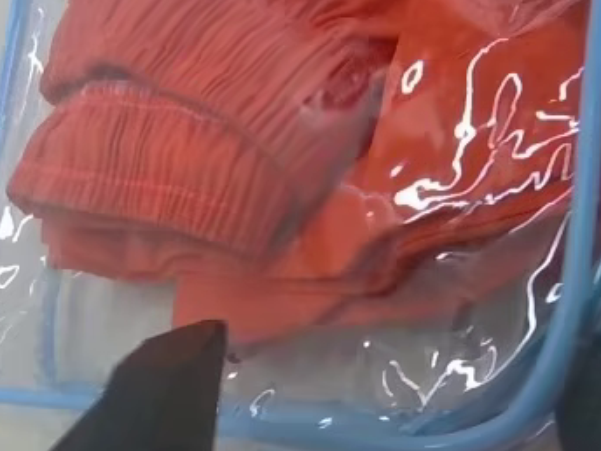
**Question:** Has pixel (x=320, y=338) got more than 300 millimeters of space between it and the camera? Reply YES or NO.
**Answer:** NO.

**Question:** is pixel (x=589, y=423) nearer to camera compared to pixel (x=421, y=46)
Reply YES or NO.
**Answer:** YES.

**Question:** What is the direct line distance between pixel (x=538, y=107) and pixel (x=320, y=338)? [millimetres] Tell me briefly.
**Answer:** Approximately 56 millimeters.

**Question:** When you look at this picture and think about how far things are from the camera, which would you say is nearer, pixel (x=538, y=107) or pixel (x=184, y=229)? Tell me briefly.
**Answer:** Should be pixel (x=538, y=107).

